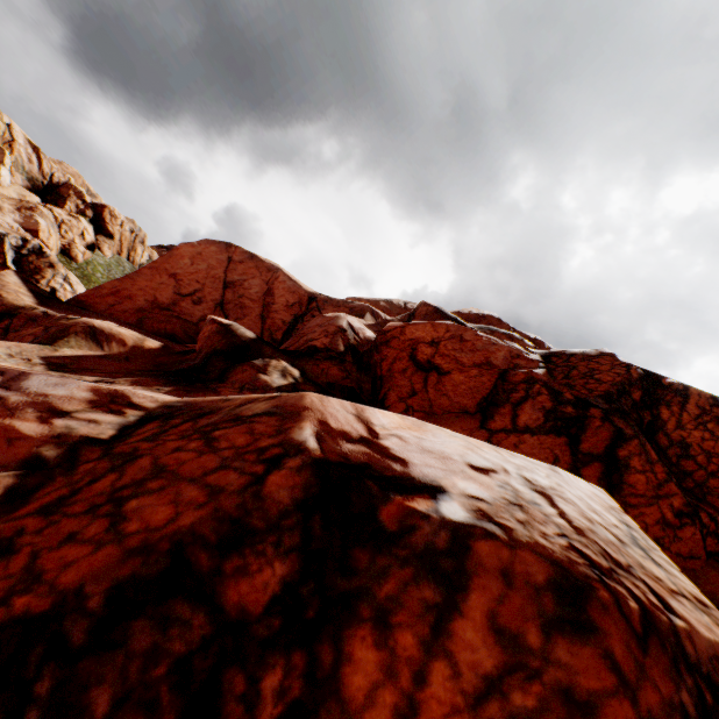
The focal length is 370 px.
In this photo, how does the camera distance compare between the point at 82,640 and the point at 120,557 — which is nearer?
the point at 82,640

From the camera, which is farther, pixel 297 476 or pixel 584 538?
pixel 584 538

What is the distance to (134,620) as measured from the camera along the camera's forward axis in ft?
10.0

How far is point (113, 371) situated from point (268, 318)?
1274 centimetres

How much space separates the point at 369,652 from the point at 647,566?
3.99 metres

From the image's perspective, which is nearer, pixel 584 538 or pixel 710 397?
pixel 584 538

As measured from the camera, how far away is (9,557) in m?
3.50

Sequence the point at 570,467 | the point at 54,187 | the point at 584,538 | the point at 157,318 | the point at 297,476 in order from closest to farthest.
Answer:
the point at 297,476
the point at 584,538
the point at 570,467
the point at 157,318
the point at 54,187

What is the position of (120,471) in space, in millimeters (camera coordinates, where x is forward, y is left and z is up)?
(4394, 2831, -1336)

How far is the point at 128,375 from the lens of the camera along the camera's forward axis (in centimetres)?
1366

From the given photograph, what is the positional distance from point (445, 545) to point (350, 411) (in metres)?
2.67

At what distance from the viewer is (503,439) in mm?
12874

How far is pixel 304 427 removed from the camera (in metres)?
4.83

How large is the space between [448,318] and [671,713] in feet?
80.2

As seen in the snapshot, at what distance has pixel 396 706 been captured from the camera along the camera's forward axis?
3171 mm

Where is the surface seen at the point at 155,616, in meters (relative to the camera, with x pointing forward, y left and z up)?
(3.12, 1.72, -2.17)

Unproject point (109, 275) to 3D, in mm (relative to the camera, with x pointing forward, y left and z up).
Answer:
(47101, 31511, 10612)

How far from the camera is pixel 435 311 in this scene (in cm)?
2683

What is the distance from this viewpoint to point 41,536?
3.69 meters

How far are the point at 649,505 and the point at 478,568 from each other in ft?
38.5

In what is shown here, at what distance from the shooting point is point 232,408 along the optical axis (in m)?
5.68

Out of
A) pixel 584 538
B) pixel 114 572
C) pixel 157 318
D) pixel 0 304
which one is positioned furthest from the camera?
pixel 157 318

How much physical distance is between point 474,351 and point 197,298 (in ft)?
68.6
